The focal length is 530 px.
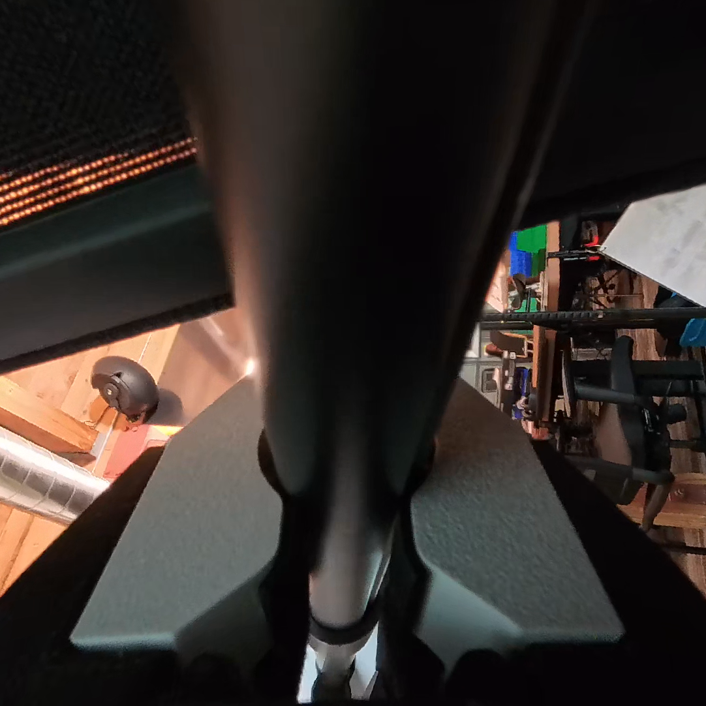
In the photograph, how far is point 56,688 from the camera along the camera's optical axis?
57 mm

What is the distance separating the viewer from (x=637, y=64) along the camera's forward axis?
0.08 metres

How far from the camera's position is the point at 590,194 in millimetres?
82

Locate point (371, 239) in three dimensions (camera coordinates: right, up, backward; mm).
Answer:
(2, 10, -48)

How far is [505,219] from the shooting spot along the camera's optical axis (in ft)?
0.17

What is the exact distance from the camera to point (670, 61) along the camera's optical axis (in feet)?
0.23

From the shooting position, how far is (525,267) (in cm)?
202.6

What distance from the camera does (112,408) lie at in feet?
10.60

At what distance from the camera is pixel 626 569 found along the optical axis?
69 millimetres

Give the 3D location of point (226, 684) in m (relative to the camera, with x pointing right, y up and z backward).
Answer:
(-0.014, -0.037, -0.056)

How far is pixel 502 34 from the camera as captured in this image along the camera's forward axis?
3.9 cm
